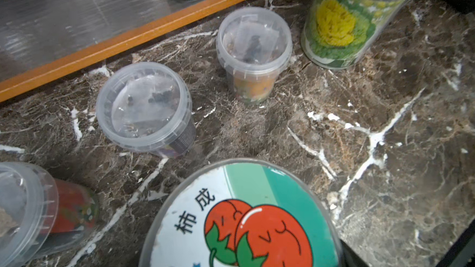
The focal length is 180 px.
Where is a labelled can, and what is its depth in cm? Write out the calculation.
Position in the image: (242, 241)
Edges: (147, 235), (336, 235)
Size in pixels = 336 - 147 = 189 px
Actual size ~ 7.5 cm
Distance from the camera = focal length * actual size / size in pixels = 180 * 7.5 / 189 = 7.1 cm
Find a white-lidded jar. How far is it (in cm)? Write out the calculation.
Position in the image: (144, 104)
Edges: (97, 97), (191, 116)
Size in pixels = sqrt((191 - 97)**2 + (116 - 97)**2) = 96 px
Actual size ~ 7.2 cm
Distance from the camera = focal length * actual size / size in pixels = 180 * 7.2 / 96 = 13.5 cm
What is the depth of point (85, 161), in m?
0.190
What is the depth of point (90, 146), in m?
0.195
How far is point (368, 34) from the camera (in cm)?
18.6
